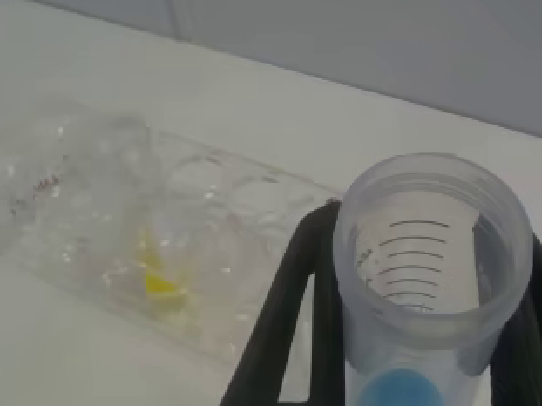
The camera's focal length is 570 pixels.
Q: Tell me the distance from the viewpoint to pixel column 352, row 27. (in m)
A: 0.432 m
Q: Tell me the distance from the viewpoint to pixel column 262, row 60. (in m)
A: 0.509 m
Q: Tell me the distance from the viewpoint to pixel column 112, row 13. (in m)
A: 0.583 m
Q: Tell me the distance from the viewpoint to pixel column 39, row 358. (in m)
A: 0.322 m
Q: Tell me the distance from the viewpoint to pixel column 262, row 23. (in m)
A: 0.482 m
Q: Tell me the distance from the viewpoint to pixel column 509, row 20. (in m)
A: 0.356 m
